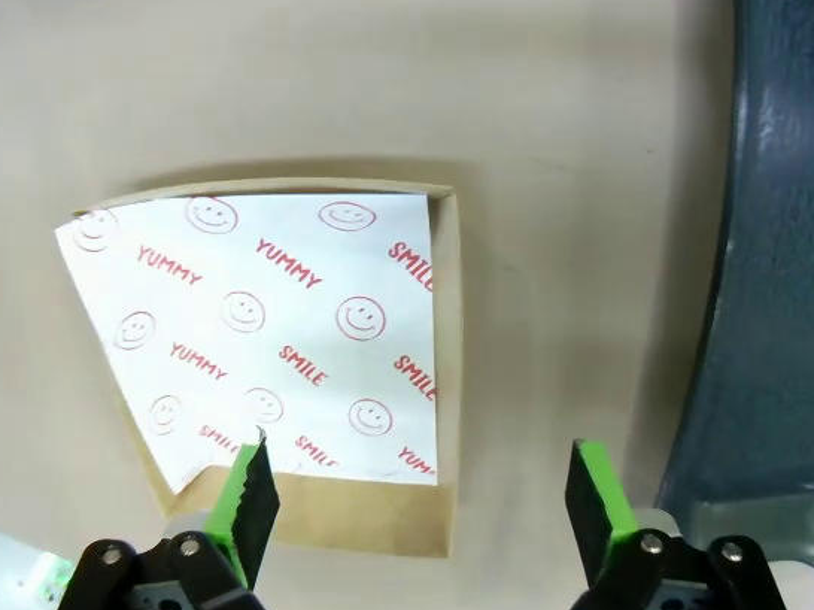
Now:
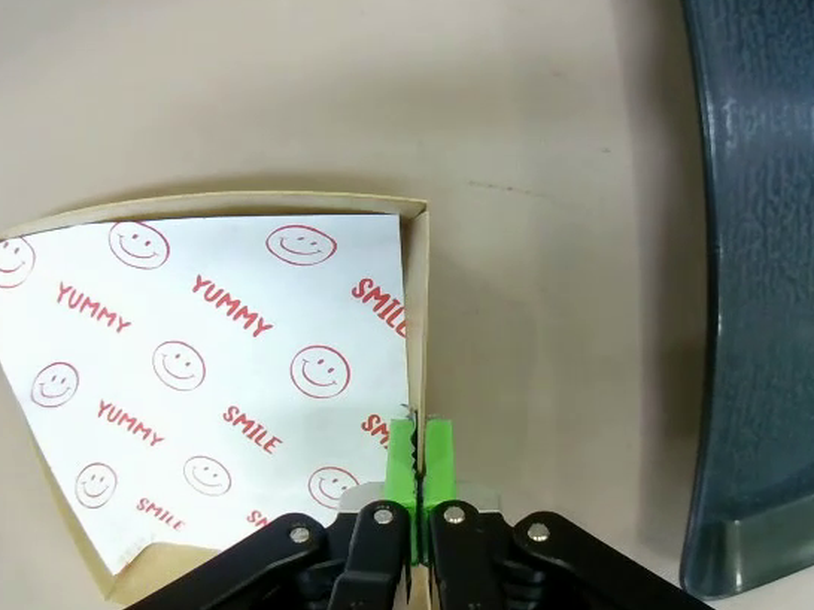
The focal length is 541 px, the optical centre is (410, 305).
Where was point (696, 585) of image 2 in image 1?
hidden
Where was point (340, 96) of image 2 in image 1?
[429, 63]
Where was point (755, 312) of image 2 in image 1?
[754, 317]
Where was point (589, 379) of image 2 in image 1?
[598, 343]
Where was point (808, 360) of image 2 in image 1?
[796, 372]
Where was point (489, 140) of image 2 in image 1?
[550, 124]
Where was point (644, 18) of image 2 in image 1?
[705, 42]
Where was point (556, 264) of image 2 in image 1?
[588, 239]
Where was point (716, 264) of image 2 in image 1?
[725, 268]
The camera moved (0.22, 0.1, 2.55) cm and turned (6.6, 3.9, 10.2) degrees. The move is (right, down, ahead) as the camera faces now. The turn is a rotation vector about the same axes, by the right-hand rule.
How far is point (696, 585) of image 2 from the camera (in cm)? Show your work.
Same point in image 1: hidden, so can't triangulate
Depth ≈ 15.7 cm
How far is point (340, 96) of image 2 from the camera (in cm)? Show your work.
Same point in image 1: (429, 63)
Lens distortion: too large to triangulate
Depth ≈ 13.7 cm
